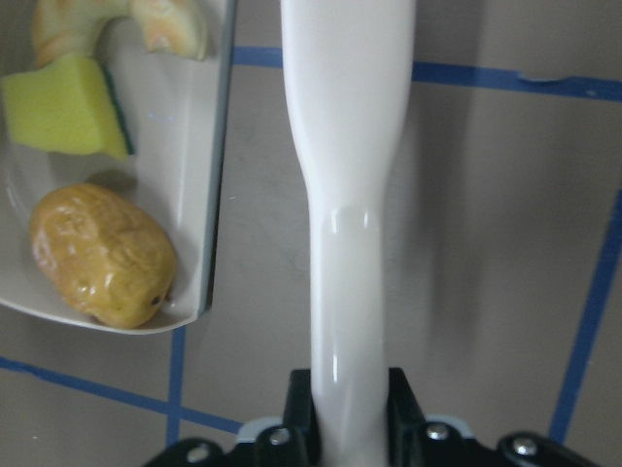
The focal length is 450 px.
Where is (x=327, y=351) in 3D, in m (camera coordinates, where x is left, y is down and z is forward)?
(-0.003, 0.038, 0.139)

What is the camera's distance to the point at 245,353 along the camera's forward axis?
29.4 cm

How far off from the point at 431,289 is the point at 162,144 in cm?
18.3

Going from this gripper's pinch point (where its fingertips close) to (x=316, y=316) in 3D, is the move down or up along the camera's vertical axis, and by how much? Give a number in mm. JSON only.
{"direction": "up", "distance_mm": 33}

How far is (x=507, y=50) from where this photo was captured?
222 millimetres

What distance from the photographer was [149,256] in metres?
0.266

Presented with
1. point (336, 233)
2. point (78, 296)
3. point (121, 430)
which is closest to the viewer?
point (336, 233)

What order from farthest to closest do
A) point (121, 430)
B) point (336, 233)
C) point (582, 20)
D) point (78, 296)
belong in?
point (121, 430) > point (78, 296) > point (582, 20) > point (336, 233)

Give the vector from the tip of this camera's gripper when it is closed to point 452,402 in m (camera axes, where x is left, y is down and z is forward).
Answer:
(-0.070, 0.042, 0.107)

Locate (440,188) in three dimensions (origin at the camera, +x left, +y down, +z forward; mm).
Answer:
(-67, -23, 244)

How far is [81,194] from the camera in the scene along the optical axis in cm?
26.2

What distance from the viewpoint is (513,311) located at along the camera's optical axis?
0.248 m

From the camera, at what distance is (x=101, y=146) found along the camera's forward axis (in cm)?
25.9

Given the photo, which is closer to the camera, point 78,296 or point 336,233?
point 336,233

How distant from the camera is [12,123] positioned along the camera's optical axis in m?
0.269

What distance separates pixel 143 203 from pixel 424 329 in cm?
19.1

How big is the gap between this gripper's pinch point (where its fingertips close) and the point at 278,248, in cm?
12.8

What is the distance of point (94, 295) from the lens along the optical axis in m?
0.260

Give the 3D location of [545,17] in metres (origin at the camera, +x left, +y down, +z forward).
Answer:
(-0.110, -0.103, 0.216)

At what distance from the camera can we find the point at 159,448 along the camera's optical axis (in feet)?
1.067

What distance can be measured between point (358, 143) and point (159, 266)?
0.172m

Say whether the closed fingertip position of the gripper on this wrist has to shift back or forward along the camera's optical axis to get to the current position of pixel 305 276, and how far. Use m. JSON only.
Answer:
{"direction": "forward", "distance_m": 0.114}

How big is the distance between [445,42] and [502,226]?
100 mm

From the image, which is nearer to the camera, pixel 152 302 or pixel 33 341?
pixel 152 302

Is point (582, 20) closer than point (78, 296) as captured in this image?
Yes

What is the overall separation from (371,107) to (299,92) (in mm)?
24

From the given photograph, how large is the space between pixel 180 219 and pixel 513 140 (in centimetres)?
19.8
